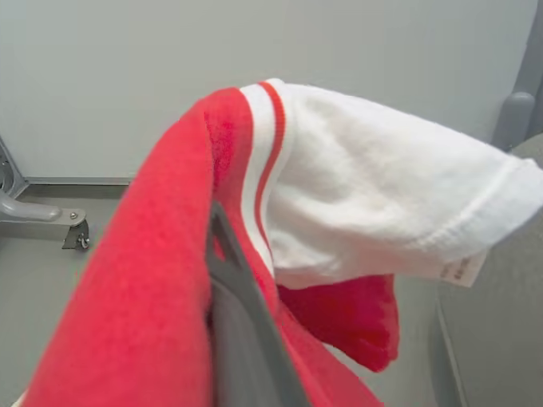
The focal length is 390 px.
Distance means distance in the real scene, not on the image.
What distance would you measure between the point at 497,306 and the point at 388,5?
42.7 cm

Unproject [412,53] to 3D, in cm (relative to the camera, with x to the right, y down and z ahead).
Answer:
(20.0, -21.9, 63.0)

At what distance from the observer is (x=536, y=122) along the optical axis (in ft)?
2.226

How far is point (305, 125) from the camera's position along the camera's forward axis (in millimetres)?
146

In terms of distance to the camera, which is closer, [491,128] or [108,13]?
[108,13]

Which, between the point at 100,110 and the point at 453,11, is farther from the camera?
the point at 100,110

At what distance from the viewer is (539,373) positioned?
0.289 metres

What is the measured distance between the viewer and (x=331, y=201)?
150 mm

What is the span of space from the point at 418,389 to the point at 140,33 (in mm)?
673

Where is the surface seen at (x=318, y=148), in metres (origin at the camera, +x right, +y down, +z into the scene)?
(0.016, -0.020, 0.147)

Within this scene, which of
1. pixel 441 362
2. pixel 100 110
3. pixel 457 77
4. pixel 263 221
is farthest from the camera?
pixel 100 110

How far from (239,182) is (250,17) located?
0.553 metres

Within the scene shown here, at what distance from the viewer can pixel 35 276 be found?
744 millimetres

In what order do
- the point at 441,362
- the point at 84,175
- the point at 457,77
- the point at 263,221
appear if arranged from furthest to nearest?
the point at 84,175 > the point at 457,77 > the point at 441,362 > the point at 263,221

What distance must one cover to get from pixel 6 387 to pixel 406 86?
0.797 m

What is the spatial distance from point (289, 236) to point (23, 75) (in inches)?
30.88

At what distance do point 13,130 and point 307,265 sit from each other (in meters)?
0.891

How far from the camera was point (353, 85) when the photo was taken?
66.7 centimetres

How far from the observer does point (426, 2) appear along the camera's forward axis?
584 mm

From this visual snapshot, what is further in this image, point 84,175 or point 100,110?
point 84,175

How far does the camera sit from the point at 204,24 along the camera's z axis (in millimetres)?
618

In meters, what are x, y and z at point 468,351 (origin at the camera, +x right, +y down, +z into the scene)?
(0.175, 0.134, 0.396)

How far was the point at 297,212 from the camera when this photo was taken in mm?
151
